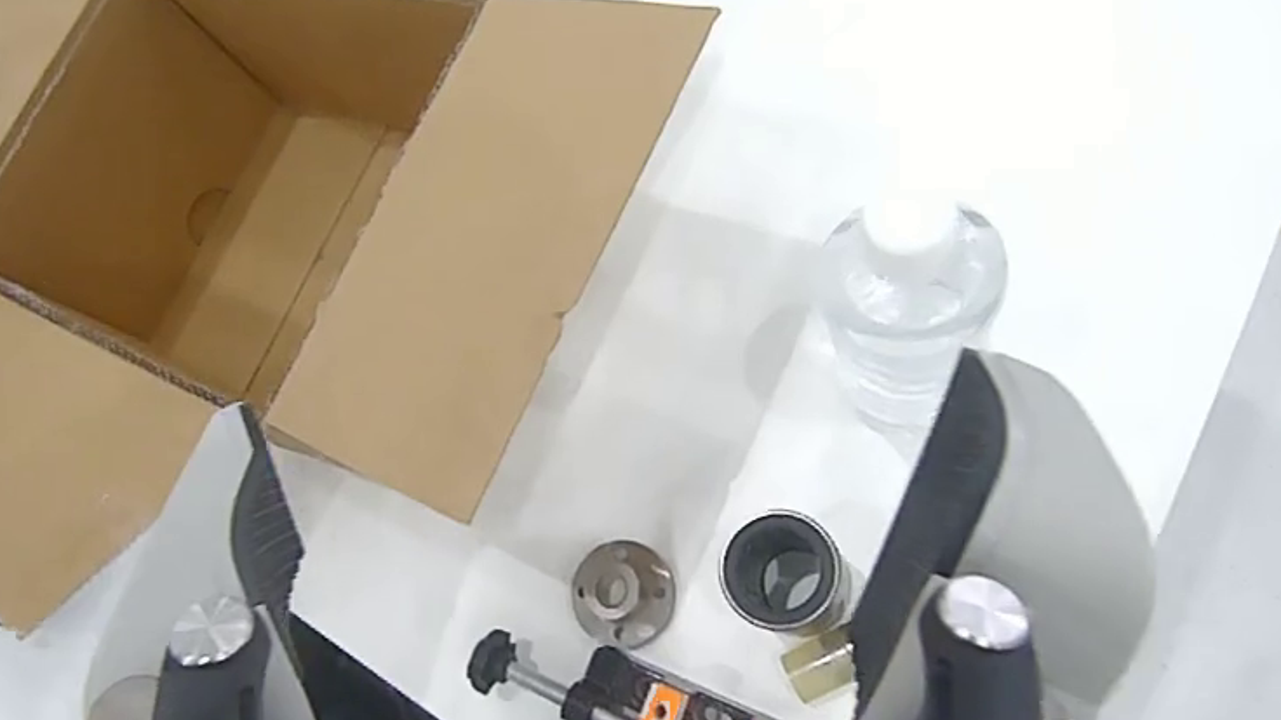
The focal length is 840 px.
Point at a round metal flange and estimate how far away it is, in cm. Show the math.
Location: (622, 590)
Opposite edges: (623, 540), (623, 647)
Span in pixels = 647 − 540 = 107 px
Physical span ≈ 5.3 cm
Depth = focal length × physical span / span in pixels = 840 × 5.3 / 107 = 41.6 cm
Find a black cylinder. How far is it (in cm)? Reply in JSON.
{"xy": [782, 576], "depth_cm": 38.1}
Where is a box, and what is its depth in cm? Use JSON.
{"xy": [564, 185], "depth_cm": 33.6}
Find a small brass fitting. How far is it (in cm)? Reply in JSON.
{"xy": [817, 666], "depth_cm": 38.2}
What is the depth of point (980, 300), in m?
0.29
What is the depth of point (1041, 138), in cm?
44.0
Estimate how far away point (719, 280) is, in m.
0.48
